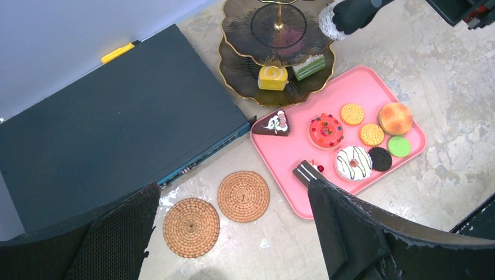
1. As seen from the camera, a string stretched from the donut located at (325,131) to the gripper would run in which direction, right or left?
Left.
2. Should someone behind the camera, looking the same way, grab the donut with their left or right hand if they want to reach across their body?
Left.
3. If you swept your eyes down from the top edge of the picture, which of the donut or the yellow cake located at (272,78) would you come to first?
The yellow cake.
